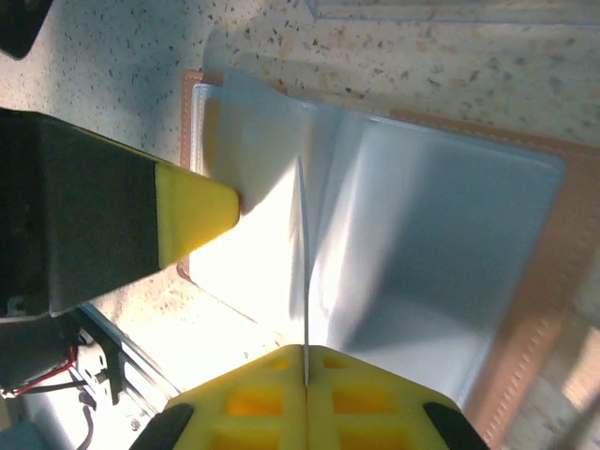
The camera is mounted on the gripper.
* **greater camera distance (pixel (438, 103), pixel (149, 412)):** Pixel (149, 412)
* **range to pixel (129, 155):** 111 millimeters
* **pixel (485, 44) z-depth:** 92 millimeters
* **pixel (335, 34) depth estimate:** 117 millimeters
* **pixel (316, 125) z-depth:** 129 millimeters
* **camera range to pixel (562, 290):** 91 millimeters
